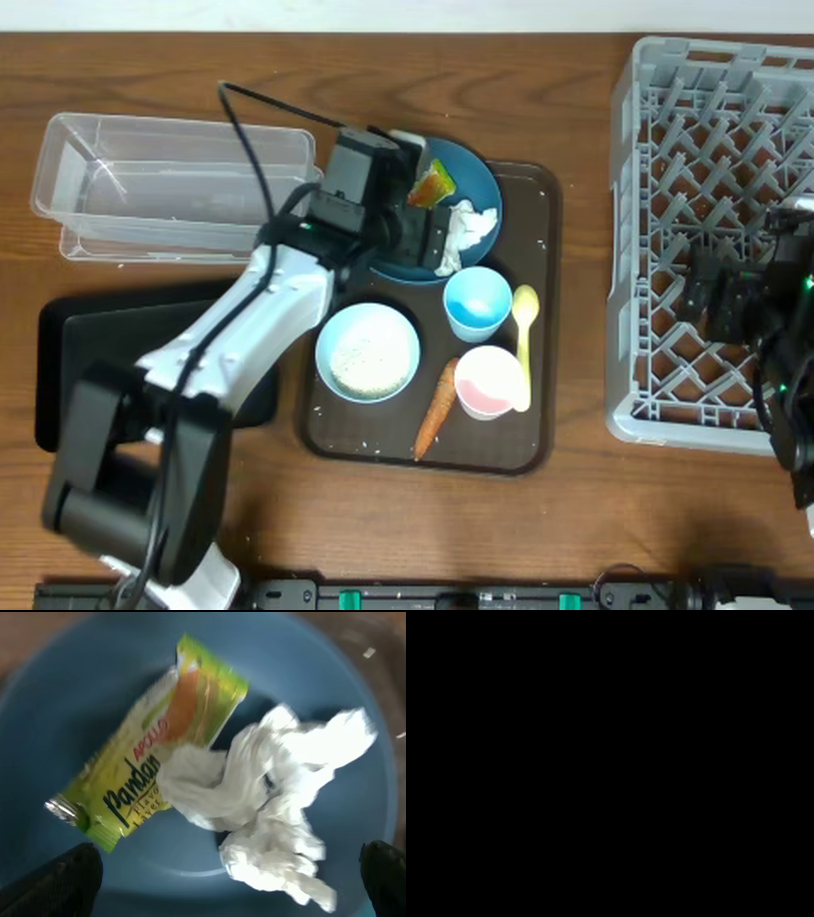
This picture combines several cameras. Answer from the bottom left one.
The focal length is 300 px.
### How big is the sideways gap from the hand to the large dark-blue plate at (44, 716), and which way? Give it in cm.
9.5 left

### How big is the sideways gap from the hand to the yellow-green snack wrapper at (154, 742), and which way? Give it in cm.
4.3 left

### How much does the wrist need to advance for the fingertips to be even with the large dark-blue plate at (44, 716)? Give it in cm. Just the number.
7.5

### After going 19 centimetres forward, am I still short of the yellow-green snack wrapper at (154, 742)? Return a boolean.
False

